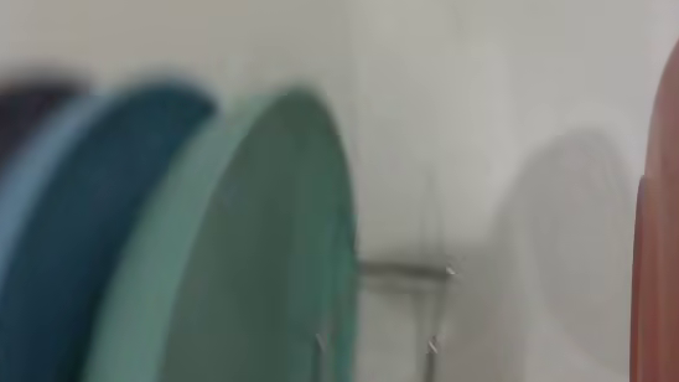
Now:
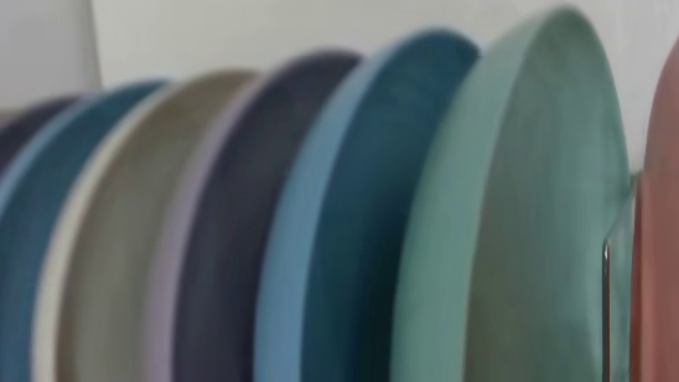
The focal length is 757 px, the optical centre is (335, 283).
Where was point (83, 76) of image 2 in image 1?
out of view
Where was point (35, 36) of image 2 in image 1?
out of view
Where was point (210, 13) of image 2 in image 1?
out of view
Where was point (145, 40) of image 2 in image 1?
out of view
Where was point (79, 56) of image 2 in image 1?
out of view
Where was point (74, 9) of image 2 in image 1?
out of view
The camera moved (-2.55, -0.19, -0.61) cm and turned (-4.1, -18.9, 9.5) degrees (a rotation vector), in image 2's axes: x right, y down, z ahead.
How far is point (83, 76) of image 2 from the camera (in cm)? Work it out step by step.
In image 1: out of view, so can't triangulate
Estimated depth ≈ 44.1 cm
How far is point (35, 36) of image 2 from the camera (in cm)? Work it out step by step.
In image 1: out of view, so can't triangulate
Estimated depth ≈ 45.1 cm
